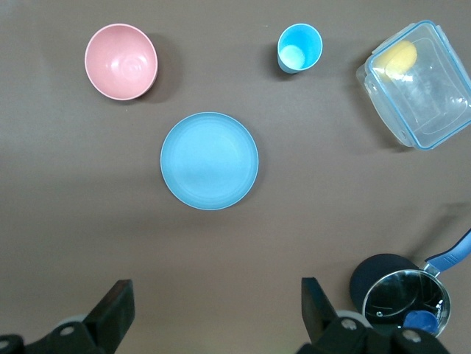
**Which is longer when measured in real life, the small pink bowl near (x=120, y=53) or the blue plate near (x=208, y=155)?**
The blue plate

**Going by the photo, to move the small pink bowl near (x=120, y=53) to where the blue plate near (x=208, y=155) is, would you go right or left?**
Right

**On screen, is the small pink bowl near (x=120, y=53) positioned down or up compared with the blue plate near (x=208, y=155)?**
Up

